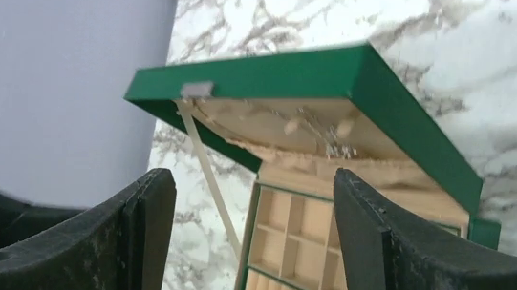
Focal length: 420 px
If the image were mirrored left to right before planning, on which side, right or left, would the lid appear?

left

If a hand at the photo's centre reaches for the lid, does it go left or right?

right

